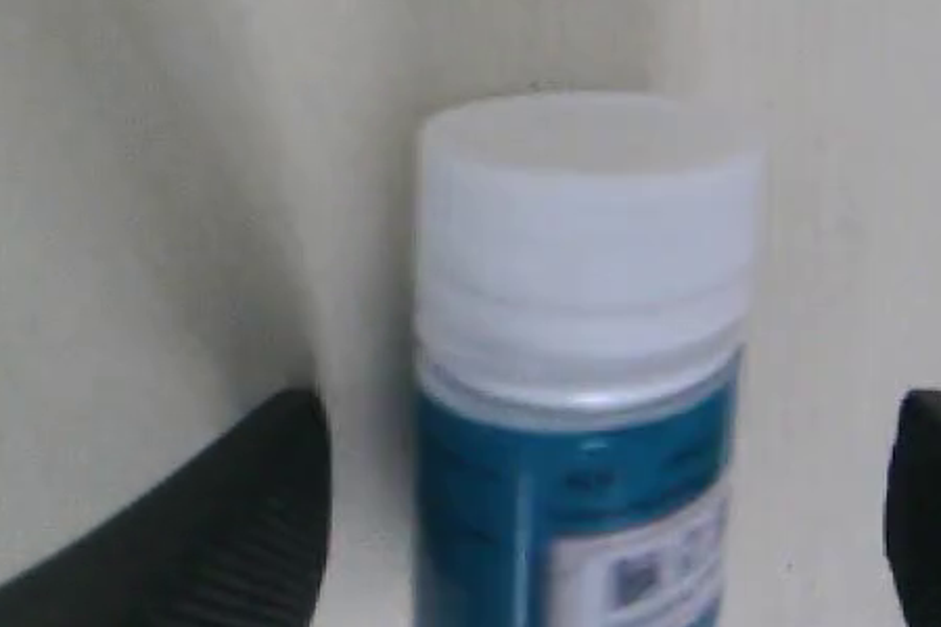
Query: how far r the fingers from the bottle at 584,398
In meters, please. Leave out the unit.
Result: 0.025
